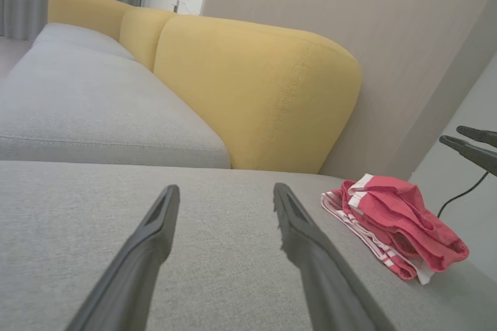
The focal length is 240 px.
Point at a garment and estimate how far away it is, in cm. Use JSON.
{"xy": [399, 219], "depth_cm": 31.4}
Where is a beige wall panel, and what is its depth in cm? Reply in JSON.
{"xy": [399, 58], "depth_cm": 63.6}
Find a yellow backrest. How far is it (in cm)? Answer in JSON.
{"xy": [253, 92], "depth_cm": 65.4}
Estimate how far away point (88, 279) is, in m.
0.18
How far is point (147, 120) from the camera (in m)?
0.57
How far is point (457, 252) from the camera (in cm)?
31.6
